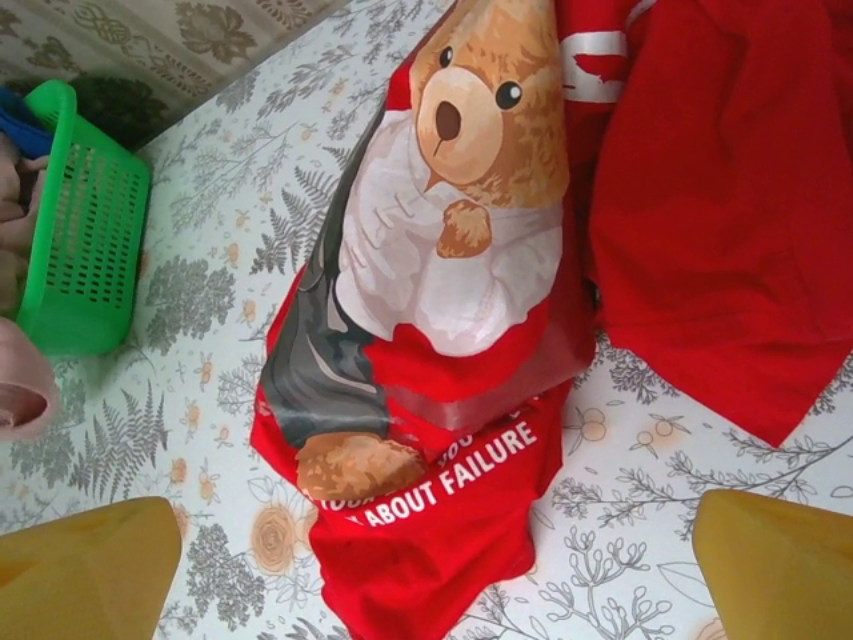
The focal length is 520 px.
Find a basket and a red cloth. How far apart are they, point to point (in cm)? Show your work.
Basket: pixel (75, 312), depth ≈ 42.3 cm
Red cloth: pixel (724, 210), depth ≈ 18.4 cm
Offset in the image plane ≈ 39.8 cm
Depth offset = 42.3 − 18.4 = 23.9 cm
Straight-line distance = √(offset in the image plane² + depth offset²) = √(39.8² + 23.9²) = 46.4 cm
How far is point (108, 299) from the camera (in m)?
0.45
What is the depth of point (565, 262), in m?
0.20
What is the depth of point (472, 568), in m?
0.24
